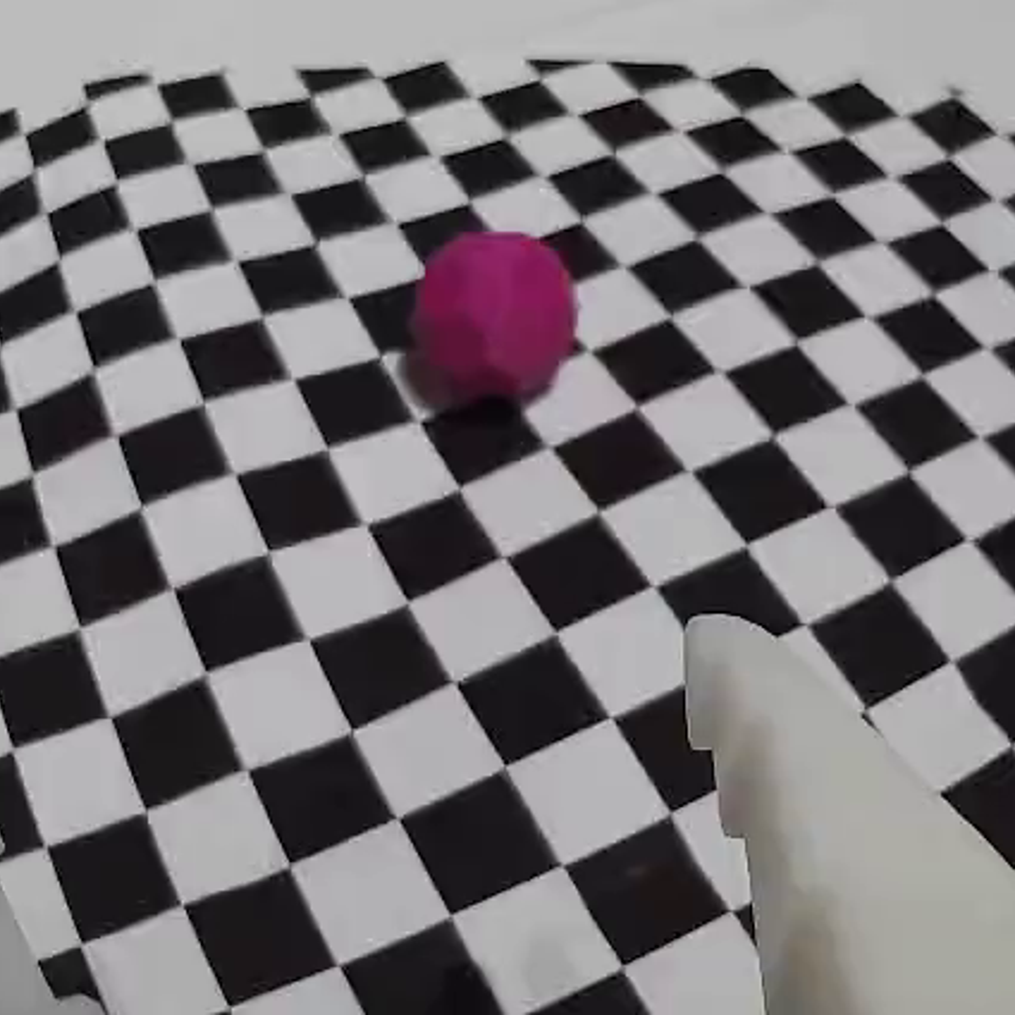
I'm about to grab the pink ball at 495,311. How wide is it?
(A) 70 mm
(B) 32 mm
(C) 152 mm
(B) 32 mm
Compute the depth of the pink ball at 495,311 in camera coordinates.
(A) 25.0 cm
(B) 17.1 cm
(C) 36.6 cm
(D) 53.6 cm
(A) 25.0 cm
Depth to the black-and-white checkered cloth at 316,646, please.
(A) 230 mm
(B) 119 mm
(A) 230 mm
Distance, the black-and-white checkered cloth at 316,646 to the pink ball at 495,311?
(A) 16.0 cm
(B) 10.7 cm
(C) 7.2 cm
(C) 7.2 cm
